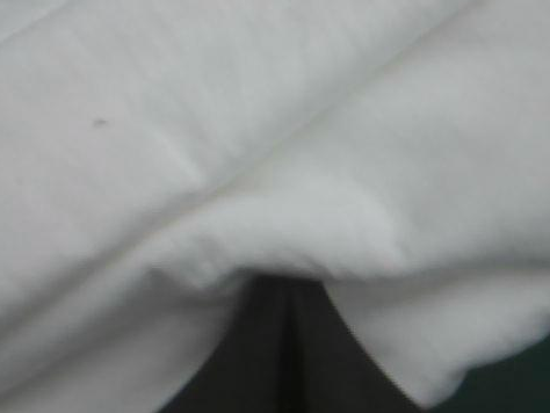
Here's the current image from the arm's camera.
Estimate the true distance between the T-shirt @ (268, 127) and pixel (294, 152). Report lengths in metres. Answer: 0.008 m.
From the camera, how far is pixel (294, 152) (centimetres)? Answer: 12.2 cm.
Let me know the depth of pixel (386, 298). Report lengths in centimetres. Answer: 12.2 cm.
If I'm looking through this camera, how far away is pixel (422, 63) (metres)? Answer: 0.123 m.
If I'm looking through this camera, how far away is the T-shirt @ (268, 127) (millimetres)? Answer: 118 mm.
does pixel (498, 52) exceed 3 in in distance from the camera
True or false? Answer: True.
